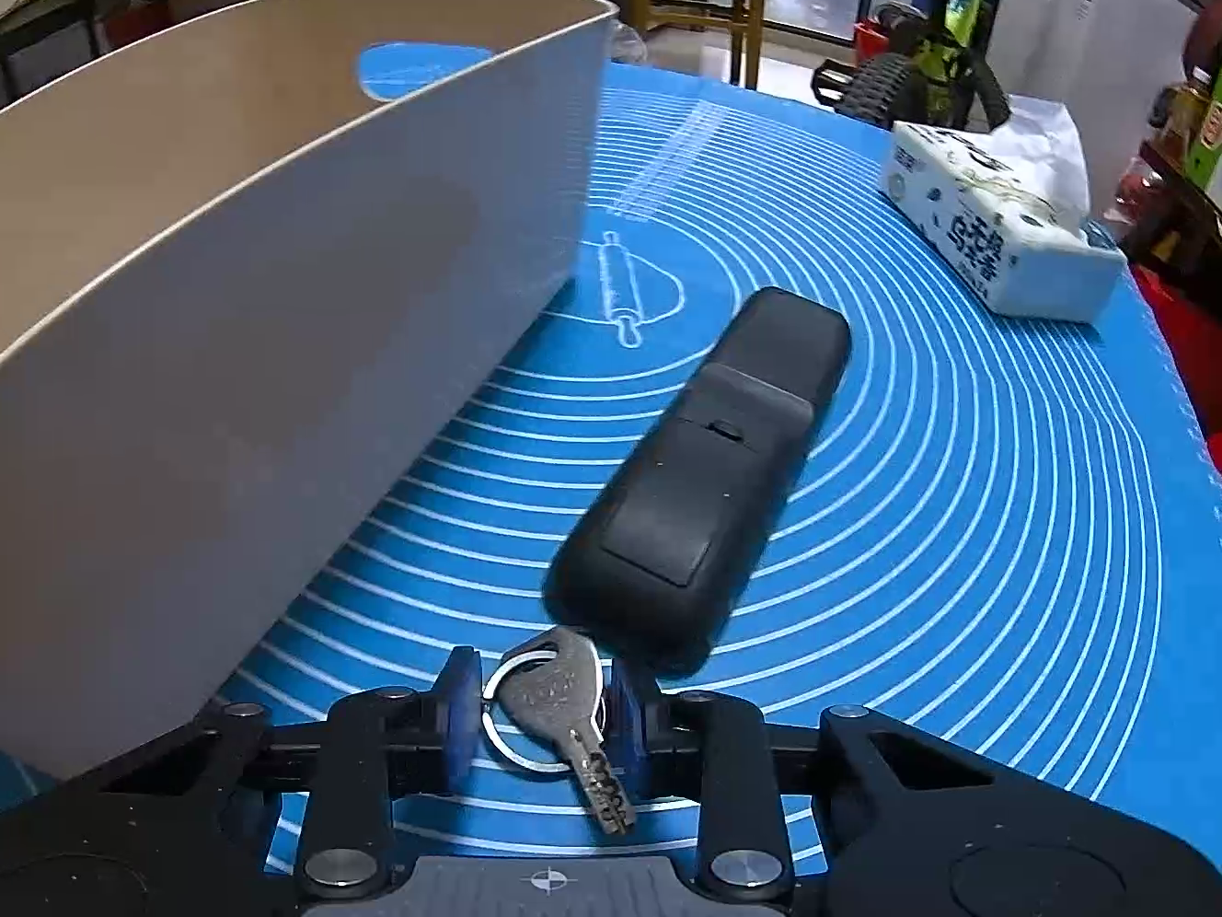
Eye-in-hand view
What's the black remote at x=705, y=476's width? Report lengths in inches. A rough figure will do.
Something like 2 in.
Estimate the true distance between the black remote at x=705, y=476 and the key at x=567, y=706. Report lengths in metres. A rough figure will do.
Straight line: 0.07 m.
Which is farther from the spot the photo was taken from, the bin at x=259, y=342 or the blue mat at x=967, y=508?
That would be the blue mat.
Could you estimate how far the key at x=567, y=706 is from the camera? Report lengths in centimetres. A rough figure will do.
The camera is 16 cm from the key at x=567, y=706.
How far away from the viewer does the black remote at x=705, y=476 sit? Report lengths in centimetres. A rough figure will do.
The depth is 18 cm.
